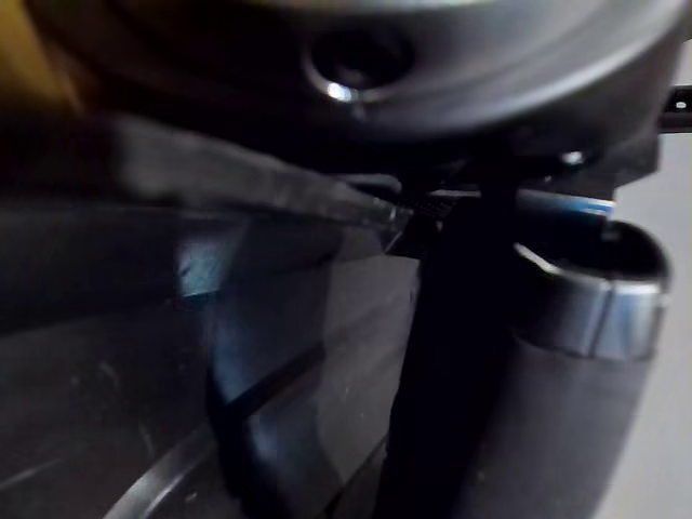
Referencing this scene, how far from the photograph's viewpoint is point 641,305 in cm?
4.4

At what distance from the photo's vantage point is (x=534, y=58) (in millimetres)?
42

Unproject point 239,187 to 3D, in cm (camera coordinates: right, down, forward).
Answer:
(-2.6, -1.9, 6.9)

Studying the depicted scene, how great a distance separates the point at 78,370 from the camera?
0.05m

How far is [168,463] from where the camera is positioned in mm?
71

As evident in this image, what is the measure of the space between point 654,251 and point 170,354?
0.09 m

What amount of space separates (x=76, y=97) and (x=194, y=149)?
0.057 ft

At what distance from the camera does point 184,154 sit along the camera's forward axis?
0.06 metres

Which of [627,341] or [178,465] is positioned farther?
[178,465]

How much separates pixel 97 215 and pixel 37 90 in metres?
0.02

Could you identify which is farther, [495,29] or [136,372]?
[136,372]

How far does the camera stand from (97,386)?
0.06 m

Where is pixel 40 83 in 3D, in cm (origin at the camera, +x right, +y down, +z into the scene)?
(-4.5, -2.7, 4.4)

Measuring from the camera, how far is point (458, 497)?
63 millimetres

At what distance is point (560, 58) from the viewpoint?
0.04 metres

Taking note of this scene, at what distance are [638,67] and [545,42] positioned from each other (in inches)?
0.53

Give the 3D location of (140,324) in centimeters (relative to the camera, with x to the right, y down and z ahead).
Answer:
(-4.2, 0.9, 6.2)

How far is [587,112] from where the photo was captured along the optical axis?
0.155 feet

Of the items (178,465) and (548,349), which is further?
(178,465)

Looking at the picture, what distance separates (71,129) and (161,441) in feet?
0.20

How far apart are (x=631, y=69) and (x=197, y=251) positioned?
0.08 meters
